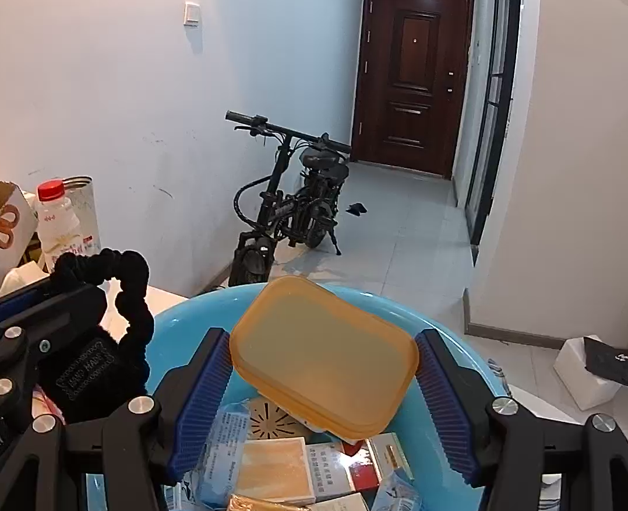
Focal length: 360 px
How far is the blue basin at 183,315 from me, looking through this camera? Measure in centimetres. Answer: Around 29.3 cm.
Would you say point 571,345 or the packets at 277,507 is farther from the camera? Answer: Point 571,345.
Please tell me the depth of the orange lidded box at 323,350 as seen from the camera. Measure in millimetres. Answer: Around 109 mm.
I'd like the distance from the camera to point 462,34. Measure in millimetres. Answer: Around 2946 mm.
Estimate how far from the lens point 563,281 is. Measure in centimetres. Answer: Around 126.1 cm.
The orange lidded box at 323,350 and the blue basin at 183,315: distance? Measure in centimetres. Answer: Around 21.9 cm.
